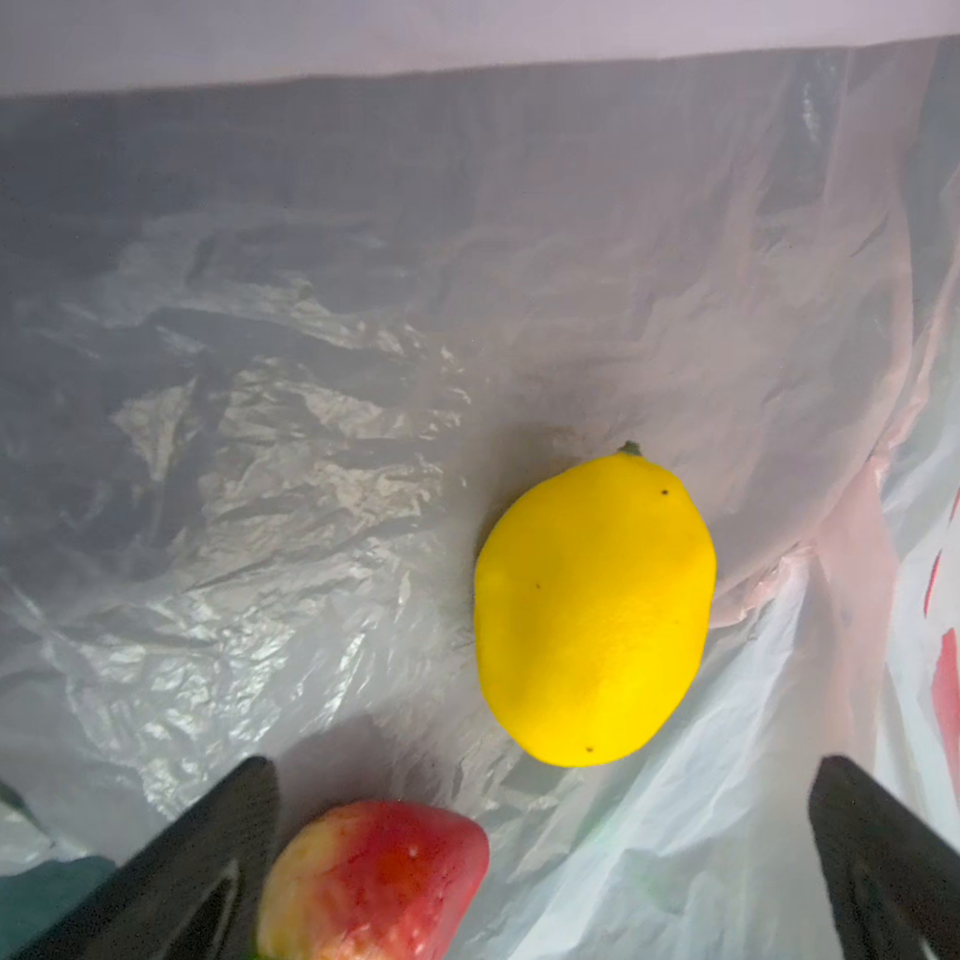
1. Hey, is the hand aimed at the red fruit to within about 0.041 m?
nope
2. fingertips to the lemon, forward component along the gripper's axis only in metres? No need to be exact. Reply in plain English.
Looking down the gripper's axis, the fingertips are behind the lemon by 0.04 m.
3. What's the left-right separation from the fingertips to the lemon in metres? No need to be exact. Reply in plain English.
With respect to the gripper tips, the lateral displacement of the lemon is 0.01 m to the right.
